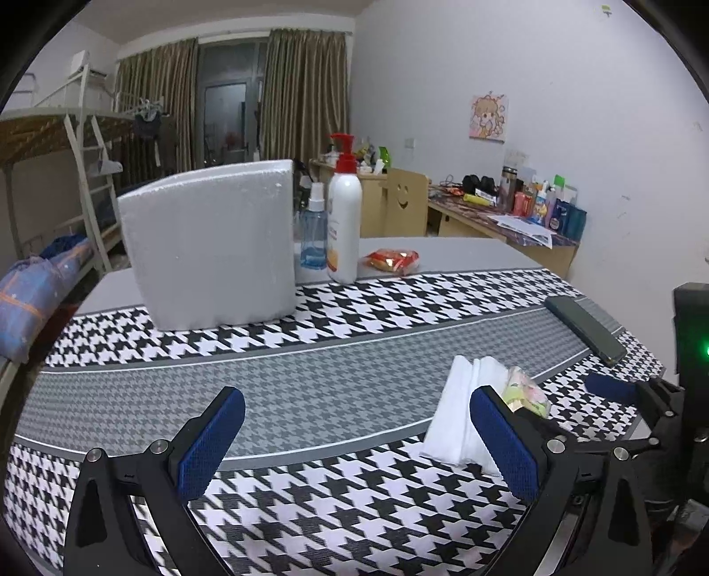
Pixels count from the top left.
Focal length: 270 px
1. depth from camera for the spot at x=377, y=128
About 245.0 cm from the camera.
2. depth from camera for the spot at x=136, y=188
About 230.0 cm from the camera.
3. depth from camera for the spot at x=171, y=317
About 25.1 cm from the camera.
